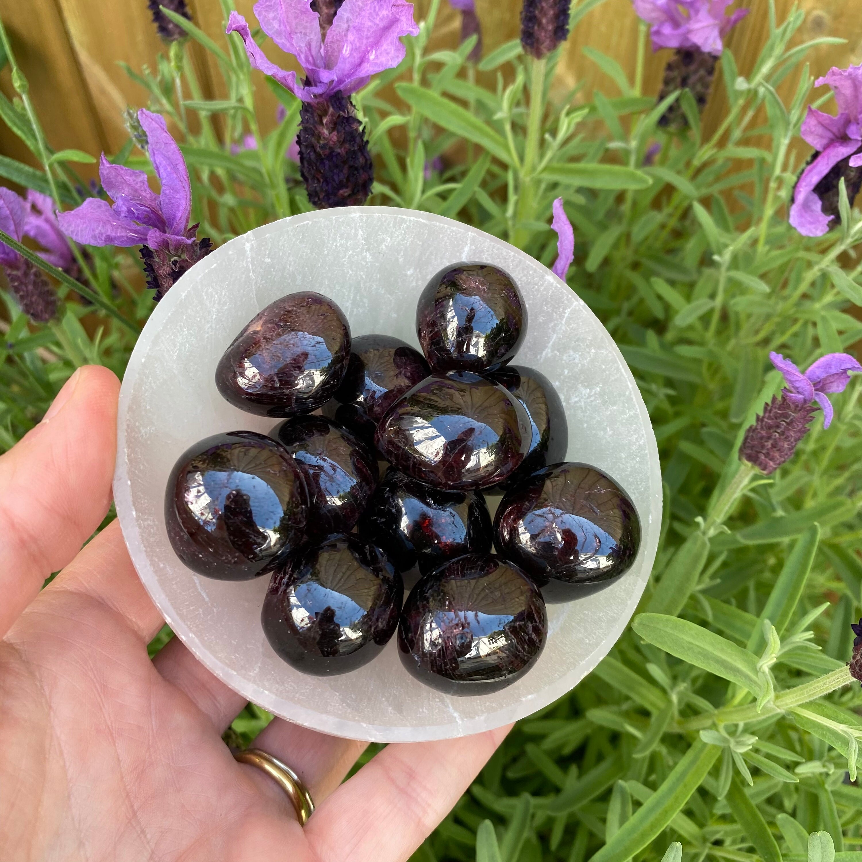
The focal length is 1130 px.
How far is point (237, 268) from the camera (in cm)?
21.8
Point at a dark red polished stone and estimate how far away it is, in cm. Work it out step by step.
Location: (456, 432)
Edge pixels: (377, 434), (532, 432)
Span in pixels = sqrt((532 - 377)^2 + (434 - 432)^2) = 155 px
Real span: about 2.8 cm
Distance = focal length * real span / span in pixels = 1130 * 2.8 / 155 = 20.4 cm
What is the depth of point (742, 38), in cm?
30.0
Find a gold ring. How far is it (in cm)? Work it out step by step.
Location: (281, 780)
Edge pixels: (247, 748), (314, 812)
Span in pixels = sqrt((314 - 247)^2 + (812 - 748)^2) = 93 px
Real span: about 1.8 cm
Distance = focal length * real span / span in pixels = 1130 * 1.8 / 93 = 21.9 cm
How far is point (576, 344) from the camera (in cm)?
23.0
